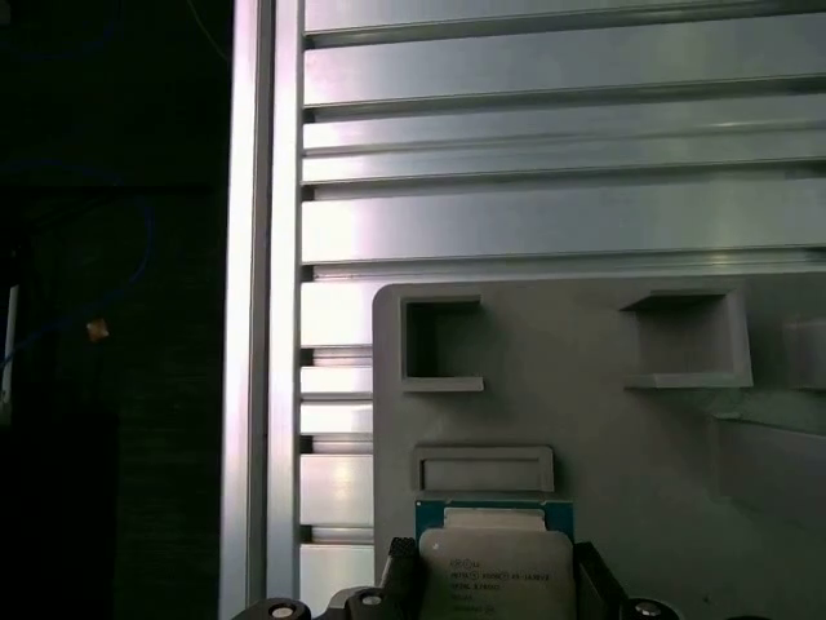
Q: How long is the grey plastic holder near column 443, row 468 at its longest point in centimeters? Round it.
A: ~6 centimetres
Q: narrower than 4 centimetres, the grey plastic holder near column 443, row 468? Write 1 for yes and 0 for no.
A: 1
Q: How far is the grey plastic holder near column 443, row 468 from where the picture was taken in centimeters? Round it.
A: ~21 centimetres
